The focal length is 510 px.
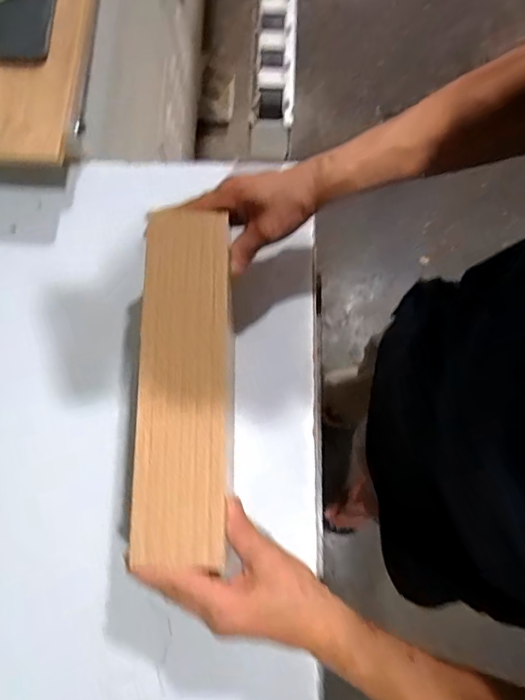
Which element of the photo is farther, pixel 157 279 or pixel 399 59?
pixel 399 59

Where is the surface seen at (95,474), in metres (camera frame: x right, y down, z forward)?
(-0.242, 0.181, 0.741)

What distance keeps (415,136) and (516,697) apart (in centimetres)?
44.6

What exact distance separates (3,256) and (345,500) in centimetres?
103.6

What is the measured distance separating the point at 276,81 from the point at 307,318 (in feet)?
0.847

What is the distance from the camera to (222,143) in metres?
1.668

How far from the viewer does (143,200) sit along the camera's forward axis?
62.6 cm

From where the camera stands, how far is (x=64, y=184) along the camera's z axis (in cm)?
61.0

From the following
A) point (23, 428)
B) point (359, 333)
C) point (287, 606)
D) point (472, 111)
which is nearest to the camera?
point (287, 606)

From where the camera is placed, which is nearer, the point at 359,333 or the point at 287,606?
the point at 287,606

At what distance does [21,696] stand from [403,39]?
2.115 meters

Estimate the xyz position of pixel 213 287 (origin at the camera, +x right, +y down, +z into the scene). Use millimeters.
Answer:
(-44, -56, 457)

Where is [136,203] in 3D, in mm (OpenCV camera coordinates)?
(-154, -180, 625)

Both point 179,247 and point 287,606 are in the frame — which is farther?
point 179,247

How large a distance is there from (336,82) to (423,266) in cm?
73.6

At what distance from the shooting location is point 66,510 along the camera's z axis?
2.350 ft

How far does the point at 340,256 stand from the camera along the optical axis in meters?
1.543

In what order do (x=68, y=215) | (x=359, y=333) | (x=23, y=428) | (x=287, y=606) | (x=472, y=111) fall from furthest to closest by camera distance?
(x=359, y=333) > (x=23, y=428) > (x=68, y=215) > (x=472, y=111) > (x=287, y=606)

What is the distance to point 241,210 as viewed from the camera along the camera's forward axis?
462 mm

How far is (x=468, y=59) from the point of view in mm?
1960

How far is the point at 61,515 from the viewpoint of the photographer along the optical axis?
2.339ft

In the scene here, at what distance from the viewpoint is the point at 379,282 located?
1.564 metres

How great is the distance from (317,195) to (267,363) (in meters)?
0.197
